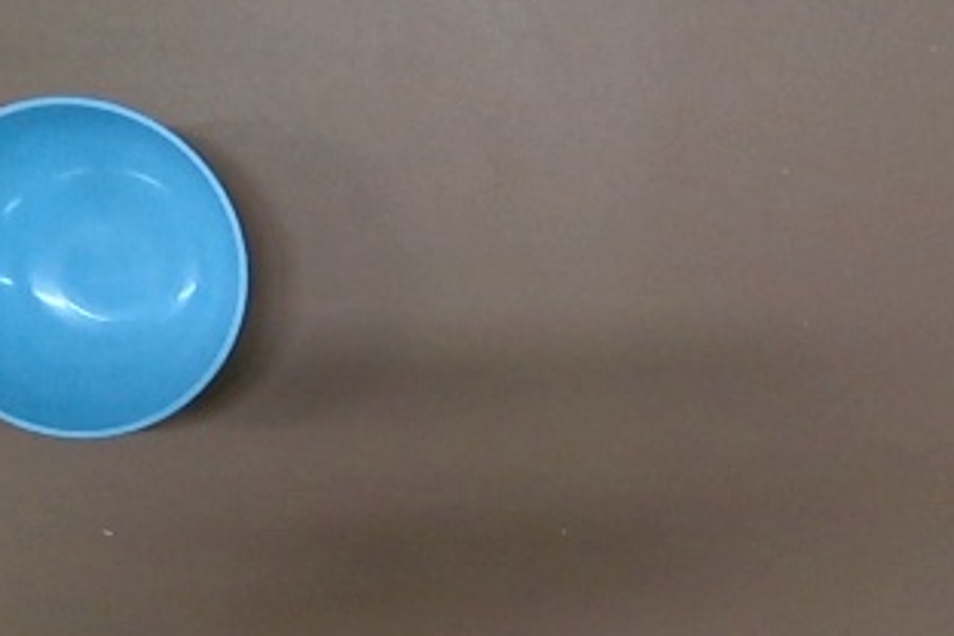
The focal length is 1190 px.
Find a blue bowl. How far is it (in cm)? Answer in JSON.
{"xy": [74, 252], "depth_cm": 50.4}
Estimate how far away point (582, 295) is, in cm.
53.2
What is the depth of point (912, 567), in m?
0.563
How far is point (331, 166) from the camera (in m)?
0.515
